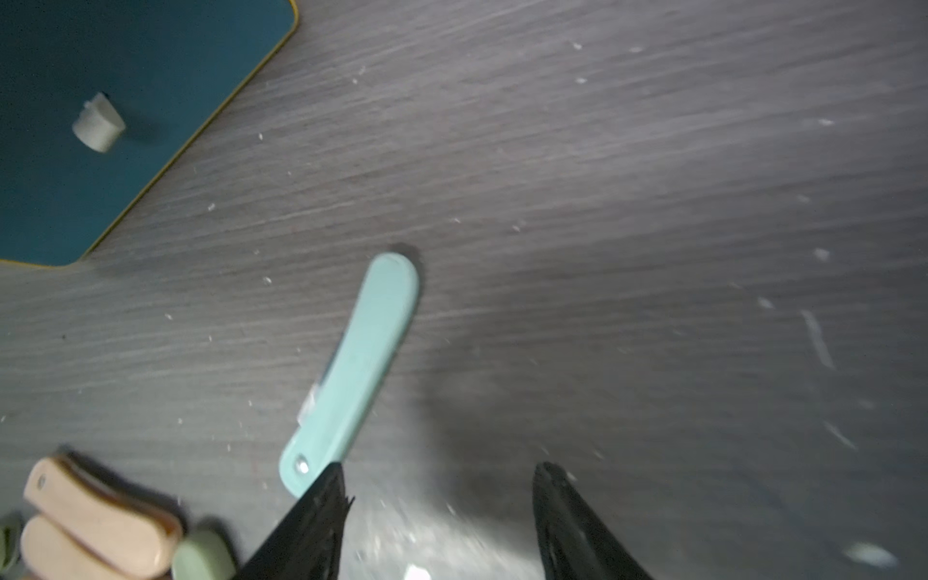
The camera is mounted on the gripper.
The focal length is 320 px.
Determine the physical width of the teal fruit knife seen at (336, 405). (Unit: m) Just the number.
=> 0.022
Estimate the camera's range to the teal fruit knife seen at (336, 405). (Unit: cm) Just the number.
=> 12.8
